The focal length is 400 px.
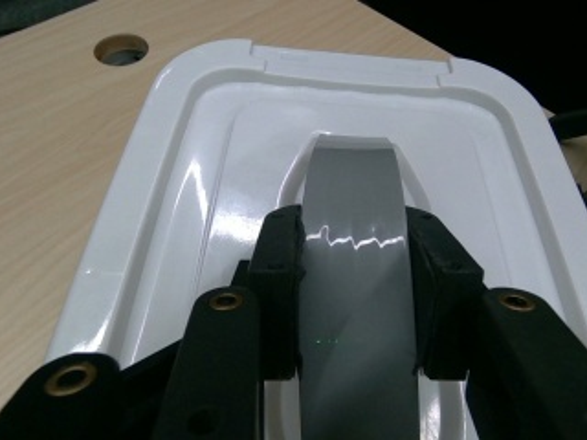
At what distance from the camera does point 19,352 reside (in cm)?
24.1

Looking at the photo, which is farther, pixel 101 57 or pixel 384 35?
pixel 384 35

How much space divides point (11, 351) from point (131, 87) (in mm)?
231

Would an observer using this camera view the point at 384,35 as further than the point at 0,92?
Yes

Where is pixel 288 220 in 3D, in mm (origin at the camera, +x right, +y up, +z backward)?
(-1, 0, -101)

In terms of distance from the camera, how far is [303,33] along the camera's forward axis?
42.1 cm

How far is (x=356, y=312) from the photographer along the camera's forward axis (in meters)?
0.09

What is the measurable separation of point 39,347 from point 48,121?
0.19 metres

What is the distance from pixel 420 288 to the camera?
8.4cm

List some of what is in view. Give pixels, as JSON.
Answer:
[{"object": "white lid", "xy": [202, 184]}]

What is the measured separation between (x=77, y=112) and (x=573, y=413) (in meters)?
0.38

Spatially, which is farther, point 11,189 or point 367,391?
point 11,189

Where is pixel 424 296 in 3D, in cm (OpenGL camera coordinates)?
(2.7, -1.6, -8.1)

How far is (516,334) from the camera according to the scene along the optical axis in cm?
6.0

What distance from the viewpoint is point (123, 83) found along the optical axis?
1.194ft

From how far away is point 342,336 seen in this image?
86 millimetres

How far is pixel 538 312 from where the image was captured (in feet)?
0.22

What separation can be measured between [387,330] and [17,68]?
1.371 feet
